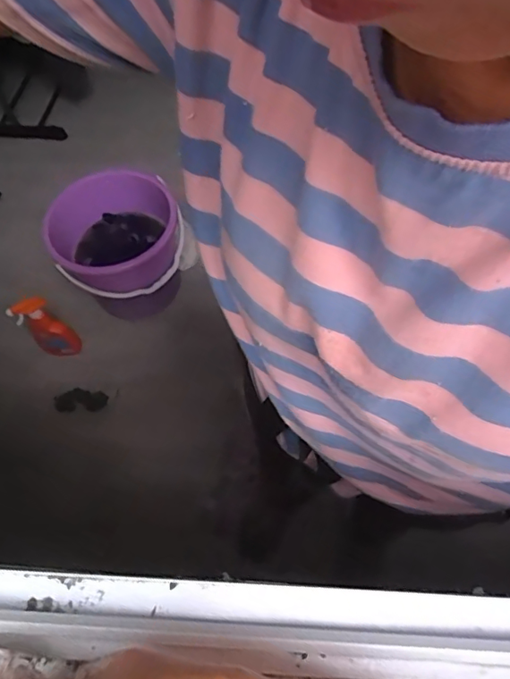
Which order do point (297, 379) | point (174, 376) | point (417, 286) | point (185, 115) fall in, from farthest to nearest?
1. point (174, 376)
2. point (297, 379)
3. point (185, 115)
4. point (417, 286)

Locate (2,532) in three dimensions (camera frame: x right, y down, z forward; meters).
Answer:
(-0.561, 0.430, 1.148)

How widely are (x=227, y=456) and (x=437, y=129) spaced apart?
3.923 ft

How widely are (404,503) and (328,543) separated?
2.444 ft

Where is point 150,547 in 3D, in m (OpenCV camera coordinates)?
(-0.237, 0.472, 1.174)

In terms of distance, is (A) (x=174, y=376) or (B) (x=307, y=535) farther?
(A) (x=174, y=376)

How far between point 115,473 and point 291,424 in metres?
0.990

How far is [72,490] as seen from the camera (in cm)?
122.7

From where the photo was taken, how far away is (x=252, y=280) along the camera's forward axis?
25.8cm

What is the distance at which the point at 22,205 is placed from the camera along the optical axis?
1.676 m

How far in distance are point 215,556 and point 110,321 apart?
2.358 feet

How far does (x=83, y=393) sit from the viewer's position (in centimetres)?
134.7

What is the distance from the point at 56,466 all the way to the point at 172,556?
1.170ft

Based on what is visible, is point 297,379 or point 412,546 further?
point 412,546

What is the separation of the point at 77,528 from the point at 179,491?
0.794ft

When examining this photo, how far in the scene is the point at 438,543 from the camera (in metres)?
1.370

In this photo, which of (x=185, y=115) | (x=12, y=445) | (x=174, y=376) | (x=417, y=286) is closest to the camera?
(x=417, y=286)

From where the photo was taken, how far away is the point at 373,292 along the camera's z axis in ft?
0.702

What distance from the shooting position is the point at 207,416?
1.357 meters

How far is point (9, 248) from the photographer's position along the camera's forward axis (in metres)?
1.630

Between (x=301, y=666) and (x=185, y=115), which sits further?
(x=185, y=115)

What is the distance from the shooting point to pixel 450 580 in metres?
1.314

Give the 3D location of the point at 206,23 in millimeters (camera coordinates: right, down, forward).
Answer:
(-20, -130, 213)
